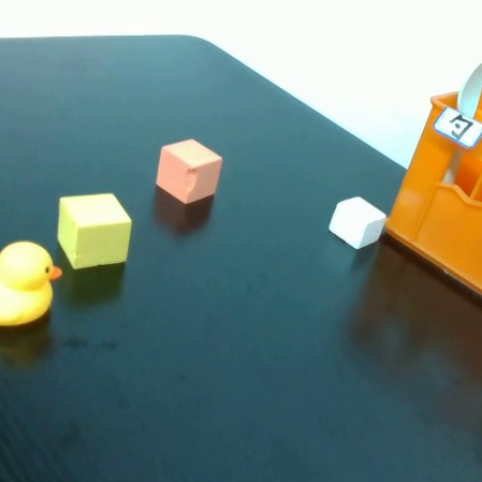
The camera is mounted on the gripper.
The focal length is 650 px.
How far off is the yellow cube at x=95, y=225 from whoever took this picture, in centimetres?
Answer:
42.9 centimetres
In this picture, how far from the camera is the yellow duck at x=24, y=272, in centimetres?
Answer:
37.6 centimetres
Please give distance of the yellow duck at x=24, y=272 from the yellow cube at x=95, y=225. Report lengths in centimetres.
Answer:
6.4 centimetres
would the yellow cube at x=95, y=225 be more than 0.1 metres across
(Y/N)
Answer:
N
